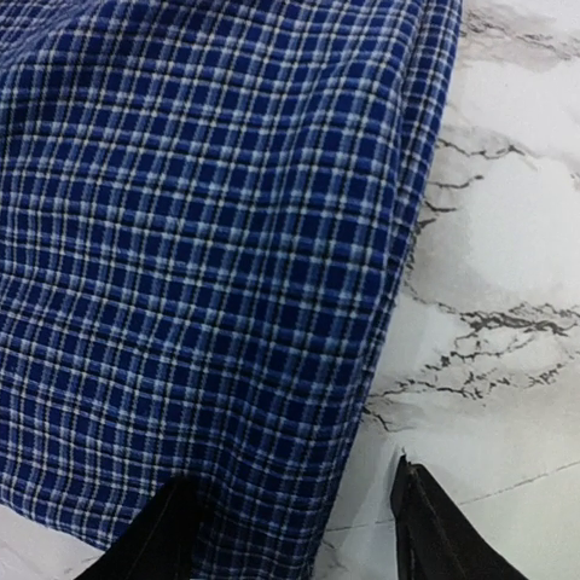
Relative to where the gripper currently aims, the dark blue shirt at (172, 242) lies 2.8 centimeters left and 5.4 centimeters up.
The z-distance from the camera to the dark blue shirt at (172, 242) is 9.9 centimeters.
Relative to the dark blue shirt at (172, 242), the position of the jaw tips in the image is lower.
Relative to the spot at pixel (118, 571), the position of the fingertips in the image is higher.
